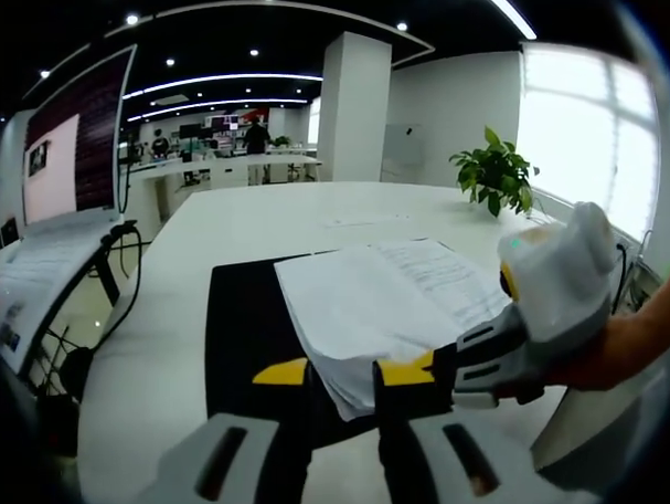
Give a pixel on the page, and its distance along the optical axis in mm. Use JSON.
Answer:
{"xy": [367, 311], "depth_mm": 287}

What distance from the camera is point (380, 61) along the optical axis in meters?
2.258

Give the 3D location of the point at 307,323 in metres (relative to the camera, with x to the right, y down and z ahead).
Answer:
(-0.033, 0.085, 0.268)

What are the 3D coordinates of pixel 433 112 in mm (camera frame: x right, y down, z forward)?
(1361, -1971, 2628)

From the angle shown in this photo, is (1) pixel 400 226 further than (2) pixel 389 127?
No

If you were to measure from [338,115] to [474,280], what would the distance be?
2.718 metres

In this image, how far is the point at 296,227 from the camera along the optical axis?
550 mm

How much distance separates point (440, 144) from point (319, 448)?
10.797 feet

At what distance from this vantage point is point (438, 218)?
0.708 m

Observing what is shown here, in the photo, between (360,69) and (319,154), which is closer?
(360,69)

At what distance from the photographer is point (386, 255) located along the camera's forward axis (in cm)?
41.9

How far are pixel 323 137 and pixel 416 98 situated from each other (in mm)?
1616

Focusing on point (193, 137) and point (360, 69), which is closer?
point (360, 69)

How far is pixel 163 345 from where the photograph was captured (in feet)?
0.673

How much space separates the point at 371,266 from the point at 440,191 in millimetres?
1061

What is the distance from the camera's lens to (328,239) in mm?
493

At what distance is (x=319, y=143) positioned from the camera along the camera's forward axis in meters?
2.976

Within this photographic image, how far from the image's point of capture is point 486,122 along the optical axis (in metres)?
1.968
